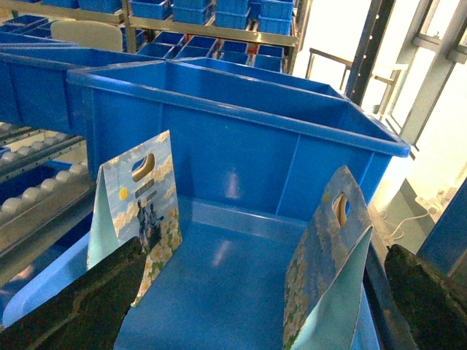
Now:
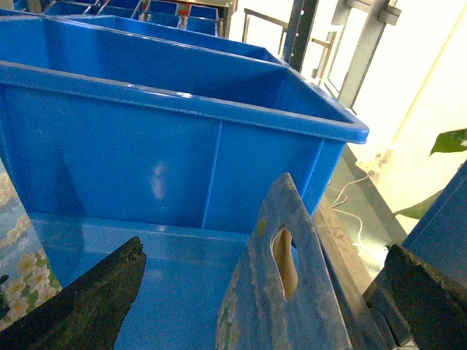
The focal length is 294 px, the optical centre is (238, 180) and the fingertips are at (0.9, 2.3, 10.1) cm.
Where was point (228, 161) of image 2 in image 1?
[301, 164]
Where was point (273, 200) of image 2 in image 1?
[335, 181]
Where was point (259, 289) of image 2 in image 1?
[323, 231]
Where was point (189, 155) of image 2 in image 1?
[272, 158]
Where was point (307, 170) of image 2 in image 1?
[361, 174]
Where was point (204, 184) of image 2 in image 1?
[281, 181]
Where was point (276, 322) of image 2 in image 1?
[334, 241]
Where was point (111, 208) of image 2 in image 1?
[211, 192]
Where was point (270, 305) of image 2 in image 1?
[330, 235]
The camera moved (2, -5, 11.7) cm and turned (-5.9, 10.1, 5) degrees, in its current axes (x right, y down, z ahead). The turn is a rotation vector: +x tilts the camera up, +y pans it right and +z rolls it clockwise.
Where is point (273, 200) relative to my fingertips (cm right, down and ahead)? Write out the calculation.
Same point in image 1: (335, 181)
Lens distortion: small
Without the rotation = (335, 181) rotated by (5.9, -10.1, -5) degrees = (279, 145)
Parallax in y = 145 − 200 = -55 px
Pixels from centre = 145 − 180 = -35 px
Depth = (focal length × move down − pixels from centre × move ahead) ÷ parallax = (294 × (-5) − (-35) × 11.7) ÷ (-55) = (-1470 − (-409.5)) ÷ (-55) = -1060.5 ÷ (-55) = 19.3 cm
Right of the camera = (x − centre x) × depth ÷ focal length = (273 − 238) × 19.3 ÷ 294 = 2.3 cm
Down from the camera = (y − centre y) × depth ÷ focal length = (200 − 180) × 19.3 ÷ 294 = 1.3 cm
From the fingertips = (right, down, depth) − fingertips = (2.3, 1.3, 19.3) − (0.9, 2.3, 10.1) = (1.4, -1.0, 9.2) cm
If I closed now, would that point be between the fingertips? no
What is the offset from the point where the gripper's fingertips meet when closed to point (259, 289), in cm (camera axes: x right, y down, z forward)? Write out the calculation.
Same point in image 1: (323, 231)
Lens distortion: small
Without the rotation = (323, 231) rotated by (5.9, -10.1, -5) degrees = (271, 194)
Parallax in y = 194 − 289 = -95 px
Pixels from centre = 194 − 180 = 14 px
Depth = (focal length × move down − pixels from centre × move ahead) ÷ parallax = (294 × (-5) − 14 × 11.7) ÷ (-95) = (-1470 − 163.8) ÷ (-95) = -1633.8 ÷ (-95) = 17.2 cm
Right of the camera = (x − centre x) × depth ÷ focal length = (259 − 238) × 17.2 ÷ 294 = 1.2 cm
Down from the camera = (y − centre y) × depth ÷ focal length = (289 − 180) × 17.2 ÷ 294 = 6.4 cm
From the fingertips = (right, down, depth) − fingertips = (1.2, 6.4, 17.2) − (0.9, 2.3, 10.1) = (0.3, 4.1, 7.1) cm
If I closed now, would that point be between the fingertips? no
